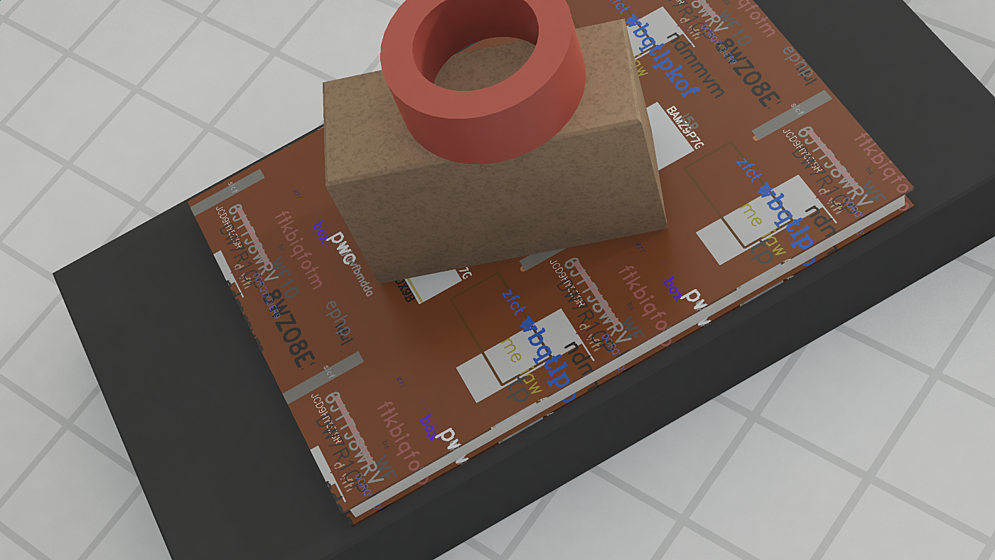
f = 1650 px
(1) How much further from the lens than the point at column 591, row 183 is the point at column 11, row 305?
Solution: About 11.2 cm.
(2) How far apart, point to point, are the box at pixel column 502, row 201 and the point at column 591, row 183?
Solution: About 2.4 cm.
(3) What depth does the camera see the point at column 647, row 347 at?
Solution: About 43.7 cm.
